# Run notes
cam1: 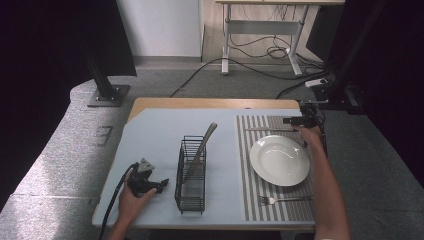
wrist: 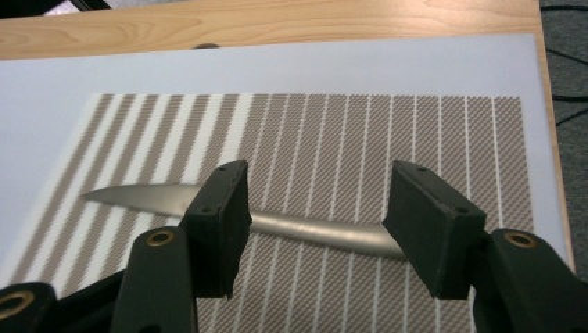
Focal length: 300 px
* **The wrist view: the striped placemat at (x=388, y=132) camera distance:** 0.170 meters
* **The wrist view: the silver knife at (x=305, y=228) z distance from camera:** 0.157 meters
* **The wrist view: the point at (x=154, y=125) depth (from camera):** 0.215 meters
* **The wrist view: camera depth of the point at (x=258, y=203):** 0.171 meters
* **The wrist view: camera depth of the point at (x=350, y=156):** 0.170 meters
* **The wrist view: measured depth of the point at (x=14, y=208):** 0.219 meters
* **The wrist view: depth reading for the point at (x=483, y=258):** 0.068 meters
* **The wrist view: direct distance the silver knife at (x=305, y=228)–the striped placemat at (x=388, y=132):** 0.071 meters
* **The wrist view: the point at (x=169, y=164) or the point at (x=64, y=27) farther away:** the point at (x=64, y=27)
